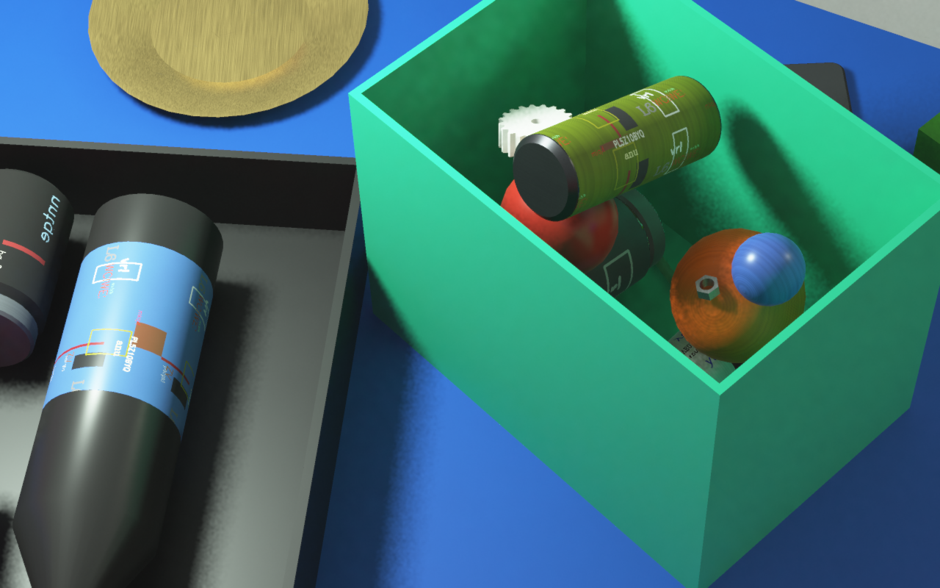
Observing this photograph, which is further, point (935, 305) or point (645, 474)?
point (935, 305)

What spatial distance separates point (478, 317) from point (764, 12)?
0.424 metres

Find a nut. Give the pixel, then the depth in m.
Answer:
(705,283), 1.257 m

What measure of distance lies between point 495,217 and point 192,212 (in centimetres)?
26.9

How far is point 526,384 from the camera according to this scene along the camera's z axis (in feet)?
4.274

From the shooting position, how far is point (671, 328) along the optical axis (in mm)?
1412

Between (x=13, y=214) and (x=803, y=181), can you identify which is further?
(x=13, y=214)

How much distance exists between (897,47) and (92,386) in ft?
2.147

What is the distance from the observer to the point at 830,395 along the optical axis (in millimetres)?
1245

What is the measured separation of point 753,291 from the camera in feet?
4.001

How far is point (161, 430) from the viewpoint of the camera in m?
1.295

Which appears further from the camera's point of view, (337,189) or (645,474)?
(337,189)

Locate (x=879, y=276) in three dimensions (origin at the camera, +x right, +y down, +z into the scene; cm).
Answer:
(22.9, -1.0, 118.3)

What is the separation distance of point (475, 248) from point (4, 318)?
12.78 inches

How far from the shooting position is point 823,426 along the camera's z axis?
1.270m

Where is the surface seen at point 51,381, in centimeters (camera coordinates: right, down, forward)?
(-26.2, 5.4, 132.2)

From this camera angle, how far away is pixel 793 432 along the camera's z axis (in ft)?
4.061

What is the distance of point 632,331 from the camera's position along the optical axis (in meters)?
1.152
